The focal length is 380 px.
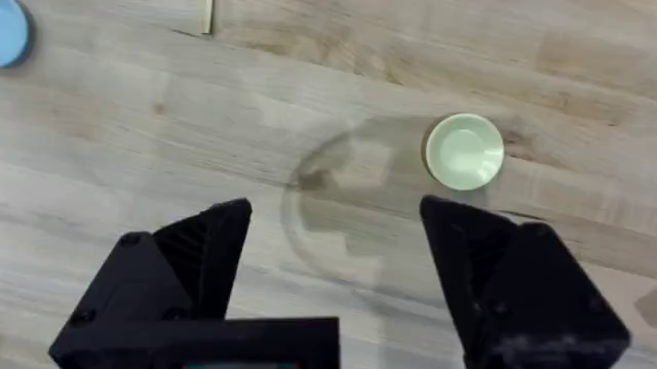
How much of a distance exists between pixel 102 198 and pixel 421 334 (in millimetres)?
385

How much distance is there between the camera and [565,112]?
392 millimetres

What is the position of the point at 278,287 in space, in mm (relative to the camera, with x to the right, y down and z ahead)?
(-60, 121, 418)

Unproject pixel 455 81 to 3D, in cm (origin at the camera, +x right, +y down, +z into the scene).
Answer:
(12.8, -10.2, 39.2)

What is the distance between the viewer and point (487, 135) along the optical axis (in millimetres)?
386

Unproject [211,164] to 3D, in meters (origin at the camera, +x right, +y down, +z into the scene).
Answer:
(-0.131, -0.016, 0.408)

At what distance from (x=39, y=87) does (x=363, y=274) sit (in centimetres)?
40.7

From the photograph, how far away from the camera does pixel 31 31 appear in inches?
15.76

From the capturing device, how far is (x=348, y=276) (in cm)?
41.5

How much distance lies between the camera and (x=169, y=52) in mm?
398

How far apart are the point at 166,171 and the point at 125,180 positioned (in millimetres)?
47

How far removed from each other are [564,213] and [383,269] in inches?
7.96

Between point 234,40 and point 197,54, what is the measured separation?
0.139ft

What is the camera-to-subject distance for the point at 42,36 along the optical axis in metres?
0.401

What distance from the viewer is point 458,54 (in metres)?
0.390

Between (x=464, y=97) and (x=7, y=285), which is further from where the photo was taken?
(x=7, y=285)

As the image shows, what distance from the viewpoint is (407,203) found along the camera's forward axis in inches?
15.95

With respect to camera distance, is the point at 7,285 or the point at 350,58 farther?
the point at 7,285

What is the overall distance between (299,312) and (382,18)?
0.329 meters

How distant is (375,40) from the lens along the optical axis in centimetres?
39.1
